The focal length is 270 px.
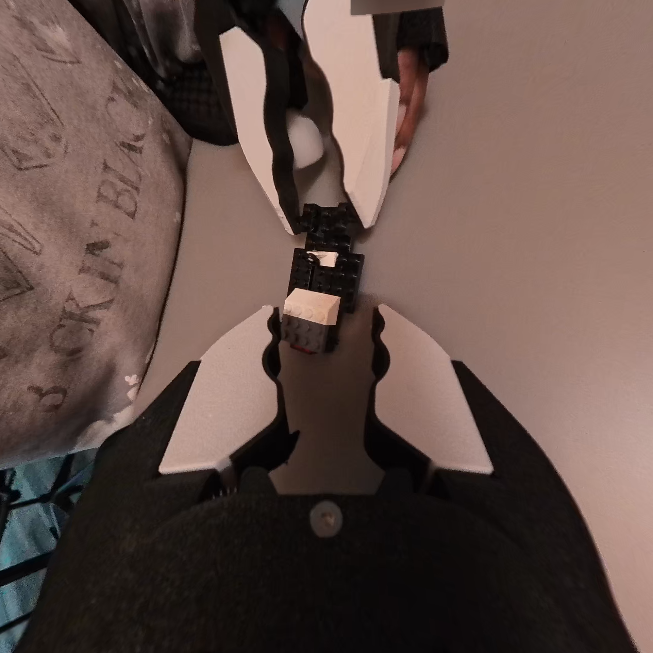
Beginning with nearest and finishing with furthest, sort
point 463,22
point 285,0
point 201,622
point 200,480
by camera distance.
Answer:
point 201,622 < point 200,480 < point 285,0 < point 463,22

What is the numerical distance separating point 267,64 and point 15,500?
100.59 inches

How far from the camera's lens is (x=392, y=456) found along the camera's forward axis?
7.0 centimetres

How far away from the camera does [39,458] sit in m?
0.239

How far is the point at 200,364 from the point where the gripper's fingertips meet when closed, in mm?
71

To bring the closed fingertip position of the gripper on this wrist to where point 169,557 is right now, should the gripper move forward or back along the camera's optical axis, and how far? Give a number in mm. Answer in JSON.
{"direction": "back", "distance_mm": 99}

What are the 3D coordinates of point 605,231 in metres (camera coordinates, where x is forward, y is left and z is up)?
(0.108, -0.110, 0.037)

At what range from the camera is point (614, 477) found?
0.097 metres

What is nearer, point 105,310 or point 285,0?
point 285,0

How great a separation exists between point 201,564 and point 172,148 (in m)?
0.352

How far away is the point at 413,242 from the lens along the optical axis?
0.149 metres

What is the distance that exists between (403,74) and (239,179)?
162mm

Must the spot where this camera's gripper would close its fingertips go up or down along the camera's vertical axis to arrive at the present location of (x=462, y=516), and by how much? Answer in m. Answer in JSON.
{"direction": "down", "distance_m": 0.043}

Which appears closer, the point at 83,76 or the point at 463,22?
the point at 463,22

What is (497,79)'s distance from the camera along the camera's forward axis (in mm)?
139

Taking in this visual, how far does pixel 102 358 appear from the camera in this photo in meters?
0.245

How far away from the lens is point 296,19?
0.127 meters

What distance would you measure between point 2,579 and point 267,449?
2.669 metres

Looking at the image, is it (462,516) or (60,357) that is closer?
(462,516)

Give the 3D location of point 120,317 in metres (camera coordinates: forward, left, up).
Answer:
(0.248, 0.186, 0.008)

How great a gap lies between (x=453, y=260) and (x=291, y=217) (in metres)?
0.092

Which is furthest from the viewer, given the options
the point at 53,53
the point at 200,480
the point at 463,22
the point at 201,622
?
the point at 53,53

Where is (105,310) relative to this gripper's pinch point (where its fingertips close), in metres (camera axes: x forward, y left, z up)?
(0.093, 0.191, 0.005)

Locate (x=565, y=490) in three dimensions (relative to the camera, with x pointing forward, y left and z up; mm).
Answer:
(58, -50, -34)

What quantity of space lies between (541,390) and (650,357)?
0.113 ft

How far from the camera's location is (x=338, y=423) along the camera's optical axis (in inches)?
6.15

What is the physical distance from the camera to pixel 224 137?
0.252 m
